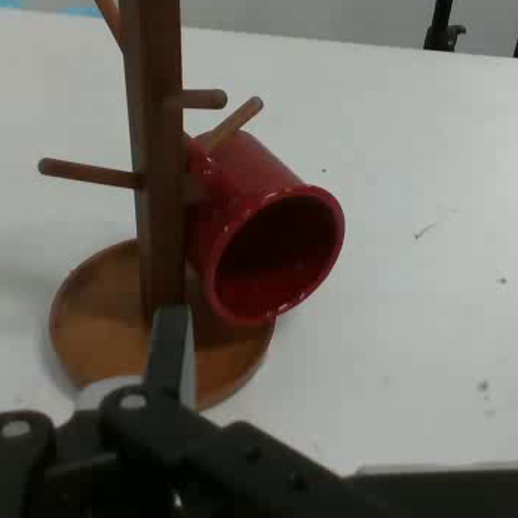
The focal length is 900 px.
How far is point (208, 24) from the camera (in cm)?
131.5
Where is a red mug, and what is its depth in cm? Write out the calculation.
Location: (266, 229)
Opposite edges: (264, 147), (264, 321)
Span in the image = 321 - 147 = 174 px
Real span ≈ 10.9 cm
Depth = focal length · real span / span in the image = 900 · 10.9 / 174 = 56.4 cm
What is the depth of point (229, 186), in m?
0.516
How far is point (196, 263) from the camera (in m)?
0.533
